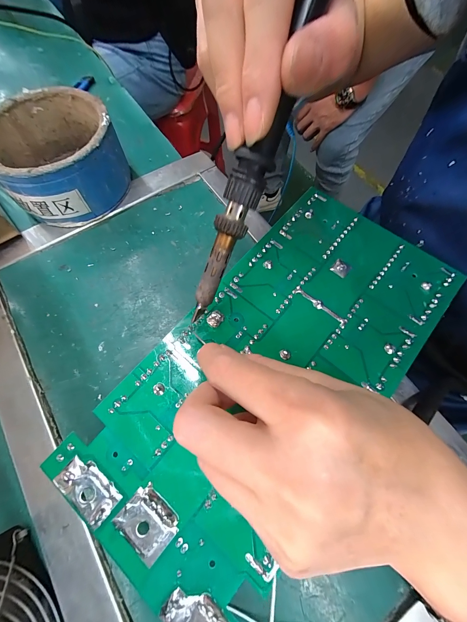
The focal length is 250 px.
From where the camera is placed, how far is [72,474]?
13.7cm

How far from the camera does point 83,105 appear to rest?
10.01 inches

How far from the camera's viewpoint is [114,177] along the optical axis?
253 mm

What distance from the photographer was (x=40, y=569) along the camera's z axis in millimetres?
151

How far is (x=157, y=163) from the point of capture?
0.989 feet

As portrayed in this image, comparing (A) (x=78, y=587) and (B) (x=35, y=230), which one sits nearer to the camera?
(A) (x=78, y=587)

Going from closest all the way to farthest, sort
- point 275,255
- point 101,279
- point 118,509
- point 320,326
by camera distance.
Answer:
point 118,509 → point 320,326 → point 275,255 → point 101,279

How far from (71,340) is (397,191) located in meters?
0.325

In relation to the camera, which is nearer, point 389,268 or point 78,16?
point 389,268

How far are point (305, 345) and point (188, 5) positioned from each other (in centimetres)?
84.7

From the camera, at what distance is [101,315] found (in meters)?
0.232

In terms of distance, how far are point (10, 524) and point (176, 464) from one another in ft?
0.442

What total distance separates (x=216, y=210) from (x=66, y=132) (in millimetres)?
193

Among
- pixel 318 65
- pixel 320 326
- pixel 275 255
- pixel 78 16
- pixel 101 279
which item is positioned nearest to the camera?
pixel 318 65

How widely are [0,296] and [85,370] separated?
11.4cm

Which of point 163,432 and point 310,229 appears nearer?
point 163,432

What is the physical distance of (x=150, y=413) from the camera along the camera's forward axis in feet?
0.502

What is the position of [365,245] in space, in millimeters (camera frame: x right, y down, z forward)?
(104, -51, 205)

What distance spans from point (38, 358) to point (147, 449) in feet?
0.472

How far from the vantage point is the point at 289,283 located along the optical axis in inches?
7.50

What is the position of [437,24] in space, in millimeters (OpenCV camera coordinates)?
(155, -218, 208)

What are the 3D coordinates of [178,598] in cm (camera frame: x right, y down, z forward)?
(-2.8, 14.7, 11.9)

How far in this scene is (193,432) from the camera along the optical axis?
0.292ft
